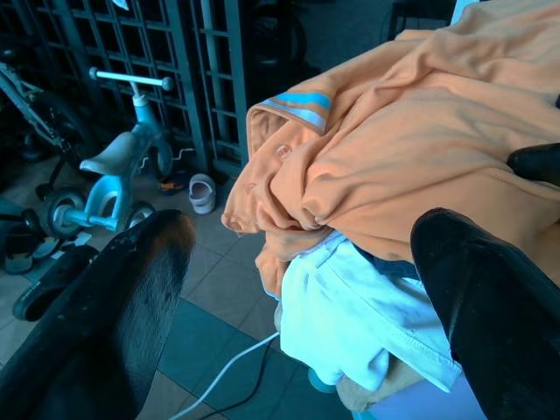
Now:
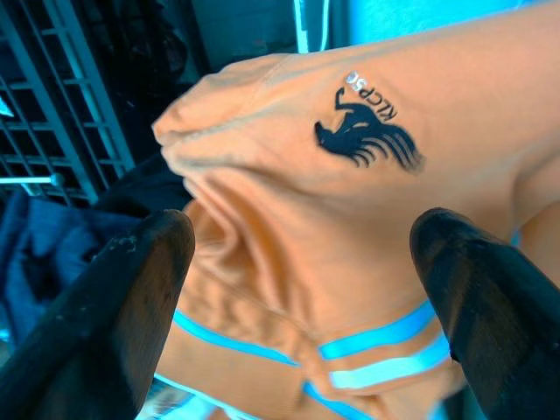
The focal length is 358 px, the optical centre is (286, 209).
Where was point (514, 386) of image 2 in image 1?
on the gripper
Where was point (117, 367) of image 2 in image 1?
on the gripper
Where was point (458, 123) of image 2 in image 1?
out of view
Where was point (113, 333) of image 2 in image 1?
on the gripper
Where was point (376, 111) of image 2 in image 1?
out of view
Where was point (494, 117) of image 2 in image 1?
out of view
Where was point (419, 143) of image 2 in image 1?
out of view
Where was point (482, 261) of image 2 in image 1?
on the gripper
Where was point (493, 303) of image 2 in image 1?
on the gripper
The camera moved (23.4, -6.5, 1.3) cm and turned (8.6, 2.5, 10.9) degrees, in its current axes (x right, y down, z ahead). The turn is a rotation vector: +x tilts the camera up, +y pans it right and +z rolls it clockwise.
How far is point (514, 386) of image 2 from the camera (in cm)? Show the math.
Same point in image 1: it moves with the camera, so can't triangulate
Depth ~ 6.4 cm
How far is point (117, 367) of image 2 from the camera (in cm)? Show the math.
Same point in image 1: it moves with the camera, so can't triangulate
Depth ~ 6.2 cm
